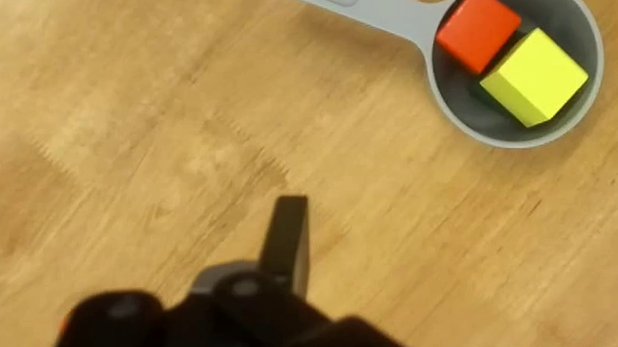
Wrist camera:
If you covered the half of the photo that doesn't show the red block located at <478, 29>, which half would stay visible, right or left?
right
Between saying the red block located at <478, 29> is on the photo's right and saying it is on the photo's left, which is accurate, the first or the second?
the first
Which half, bottom or top, does the yellow block located at <534, 77> occupy after the frame is given a three-quarter turn clockwise?
top
